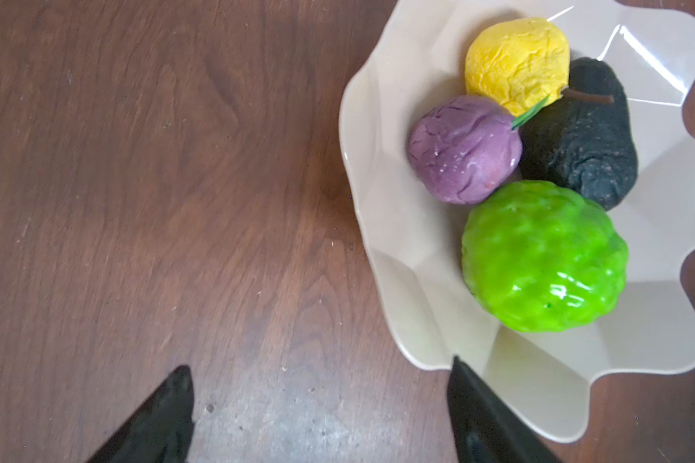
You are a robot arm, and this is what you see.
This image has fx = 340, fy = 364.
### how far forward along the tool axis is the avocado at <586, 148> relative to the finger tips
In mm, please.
Approximately 120mm.

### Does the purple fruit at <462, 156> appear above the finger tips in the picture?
Yes.

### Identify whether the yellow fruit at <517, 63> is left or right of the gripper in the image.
Right.

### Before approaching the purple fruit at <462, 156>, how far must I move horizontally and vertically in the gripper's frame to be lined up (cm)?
7.5cm to the right; 2.2cm up.

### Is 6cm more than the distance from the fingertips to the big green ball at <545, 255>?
No.

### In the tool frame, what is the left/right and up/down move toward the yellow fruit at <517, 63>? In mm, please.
110mm to the right; 61mm up.

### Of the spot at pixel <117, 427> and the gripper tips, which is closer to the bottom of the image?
The spot at pixel <117, 427>.

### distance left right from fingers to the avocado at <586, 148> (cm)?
15.5cm to the right.

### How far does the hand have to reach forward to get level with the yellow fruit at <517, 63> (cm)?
Approximately 13.3cm.

